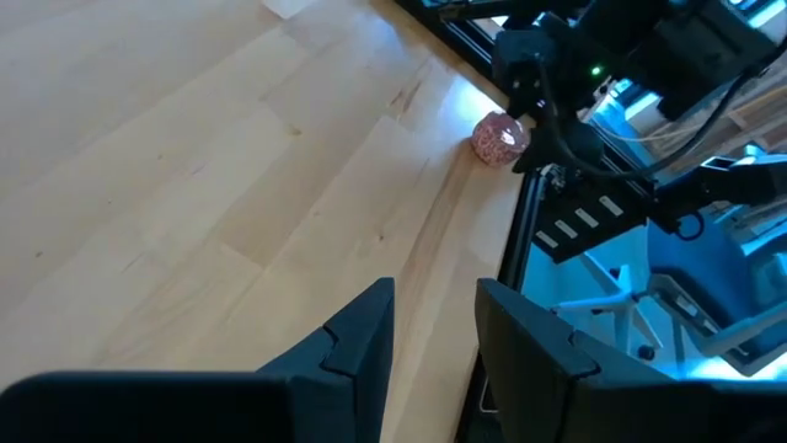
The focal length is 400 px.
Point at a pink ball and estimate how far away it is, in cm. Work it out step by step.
Position in the image: (501, 137)
Opposite edges: (480, 158), (517, 121)
Span in pixels = √((517 - 480)² + (158 - 121)²) = 52 px
Real span ≈ 6.6 cm
Distance = focal length · real span / span in pixels = 400 · 6.6 / 52 = 50.8 cm
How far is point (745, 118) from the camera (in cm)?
279.7
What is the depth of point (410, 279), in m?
0.347
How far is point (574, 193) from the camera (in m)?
0.649
